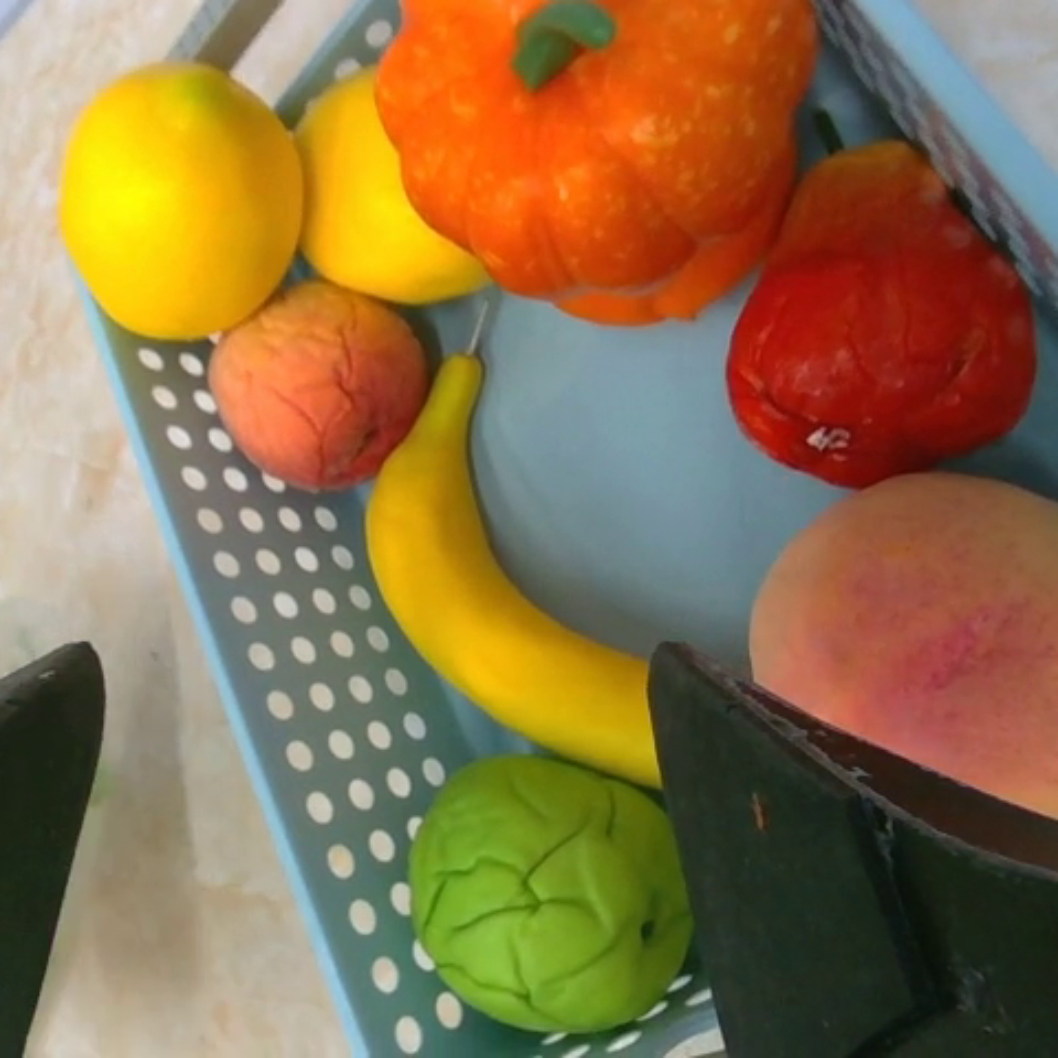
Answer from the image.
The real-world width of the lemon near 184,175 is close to 6.7 centimetres.
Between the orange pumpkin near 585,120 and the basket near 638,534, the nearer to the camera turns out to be the orange pumpkin.
